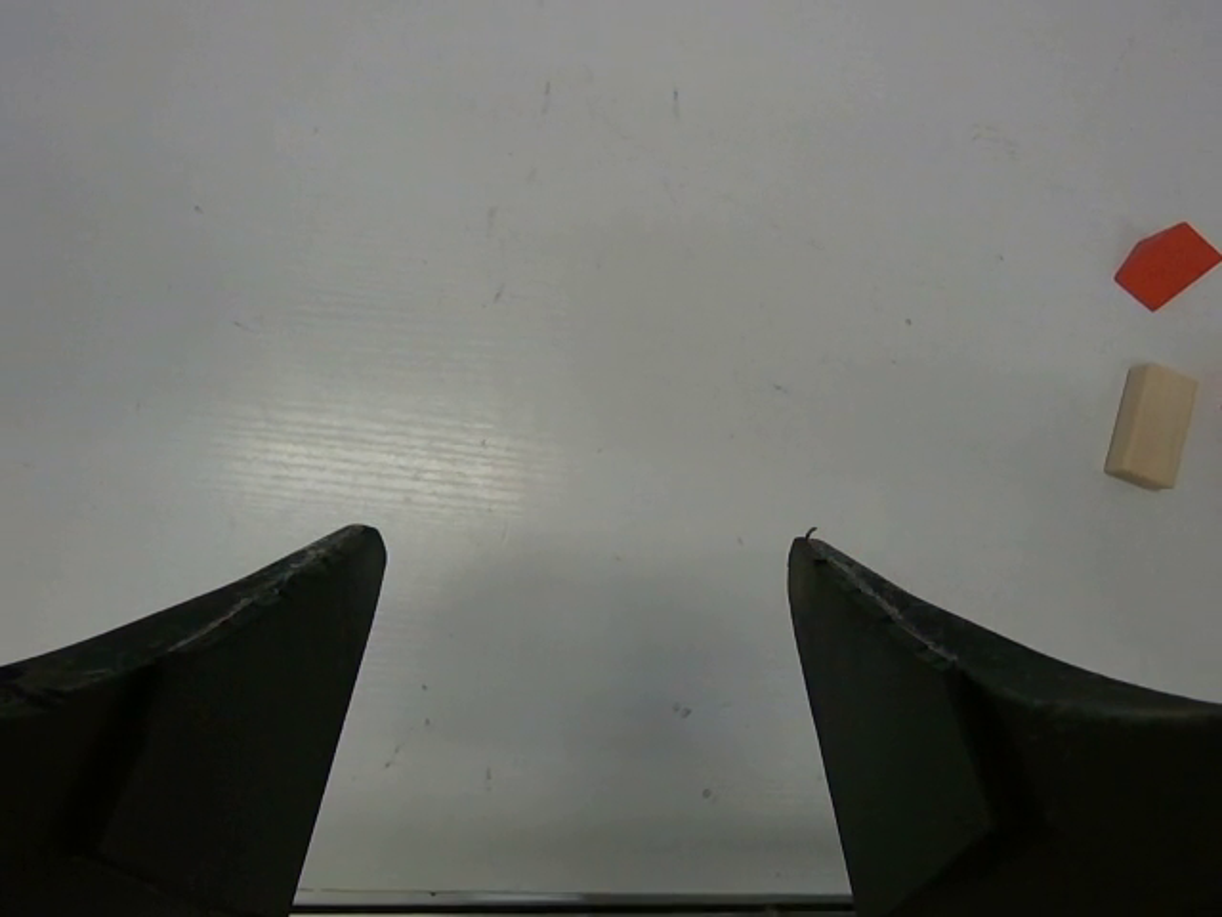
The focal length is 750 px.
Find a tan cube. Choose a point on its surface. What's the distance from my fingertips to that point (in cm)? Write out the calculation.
Where the fingertips would meet: pixel (580, 549), depth ≈ 14.9 cm
Tan cube: pixel (1156, 405), depth ≈ 38.1 cm
Forward = object depth - fingertip depth = 38.1 - 14.9 = 23.2 cm
Right of the fingertips ≈ 28.6 cm
Down from the fingertips ≈ -4.7 cm
Straight-line distance = √(forward² + right² + down²) = √(23.2² + 28.6² + (-4.7)²) = 37.1 cm
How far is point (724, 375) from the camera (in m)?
0.363
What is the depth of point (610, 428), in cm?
35.4
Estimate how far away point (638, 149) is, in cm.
36.7
